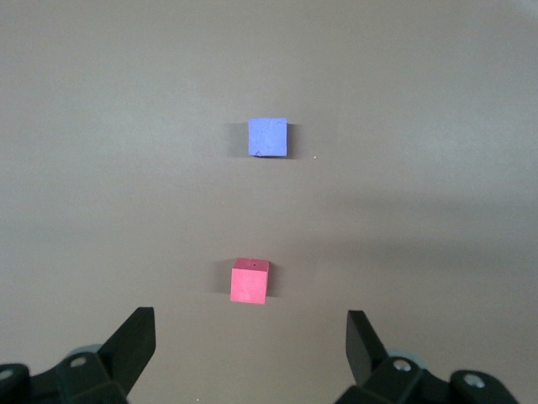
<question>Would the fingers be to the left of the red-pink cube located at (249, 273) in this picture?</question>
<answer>No</answer>
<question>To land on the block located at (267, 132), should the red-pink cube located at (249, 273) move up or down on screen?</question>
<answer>up</answer>
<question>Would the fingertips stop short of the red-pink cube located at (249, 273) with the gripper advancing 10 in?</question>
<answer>Yes</answer>
